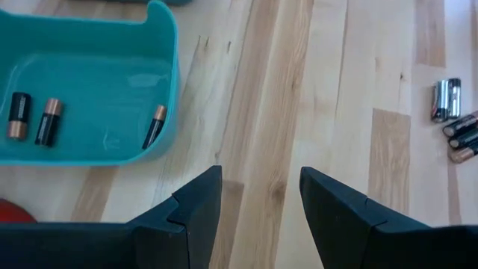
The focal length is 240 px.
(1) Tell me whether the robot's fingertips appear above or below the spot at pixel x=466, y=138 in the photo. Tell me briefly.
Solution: The robot's fingertips appear below the spot at pixel x=466, y=138 in the photo.
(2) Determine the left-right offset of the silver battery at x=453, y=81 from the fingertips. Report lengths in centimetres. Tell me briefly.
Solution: 24.0 cm right or so.
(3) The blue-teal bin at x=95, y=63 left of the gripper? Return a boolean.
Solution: True
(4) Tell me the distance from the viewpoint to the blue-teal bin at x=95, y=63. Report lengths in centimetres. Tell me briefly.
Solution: Looks like 26.7 cm.
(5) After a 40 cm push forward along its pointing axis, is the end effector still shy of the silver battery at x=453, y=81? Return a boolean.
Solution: False
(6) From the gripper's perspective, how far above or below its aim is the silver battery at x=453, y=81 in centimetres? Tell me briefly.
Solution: Just 2.0 cm up.
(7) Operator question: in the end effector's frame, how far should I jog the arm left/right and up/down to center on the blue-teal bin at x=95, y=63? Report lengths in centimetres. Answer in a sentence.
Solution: Move 17.4 cm left and 4.0 cm up.
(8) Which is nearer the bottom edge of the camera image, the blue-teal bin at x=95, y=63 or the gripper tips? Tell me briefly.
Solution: The gripper tips are nearer the bottom of the camera image than the blue-teal bin at x=95, y=63.
